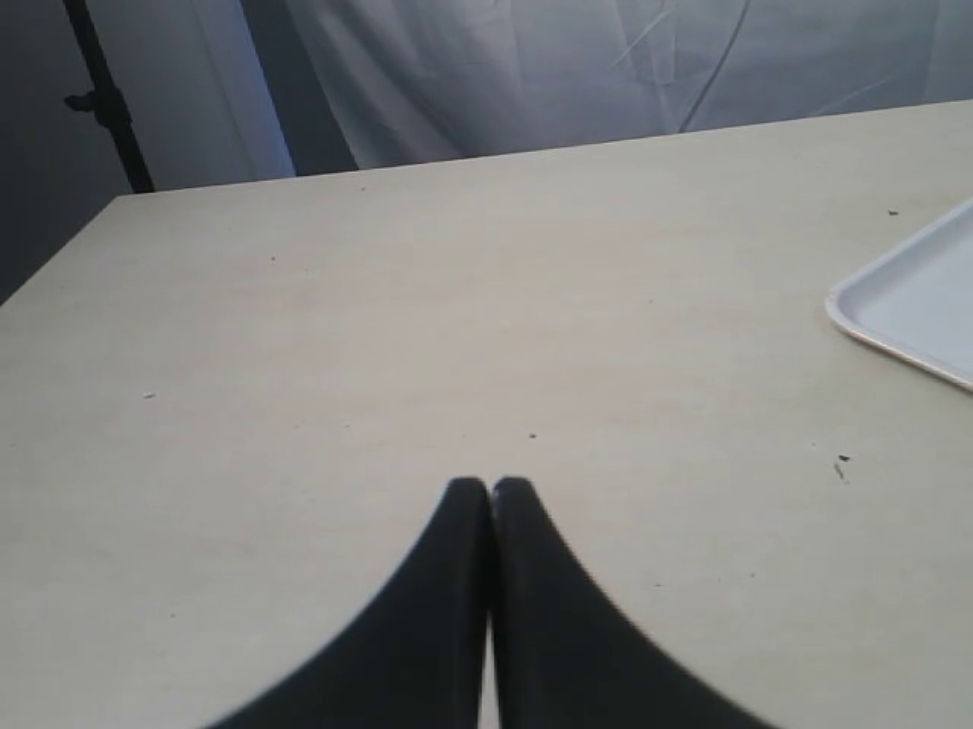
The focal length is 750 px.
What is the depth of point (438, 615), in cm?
7.7
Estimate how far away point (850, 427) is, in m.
0.347
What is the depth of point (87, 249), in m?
0.633
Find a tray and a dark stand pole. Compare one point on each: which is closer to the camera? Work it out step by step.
Tray: at (906, 304), depth ~ 41.2 cm
Dark stand pole: at (102, 102), depth ~ 78.1 cm
Depths: 41.2 < 78.1
Answer: tray
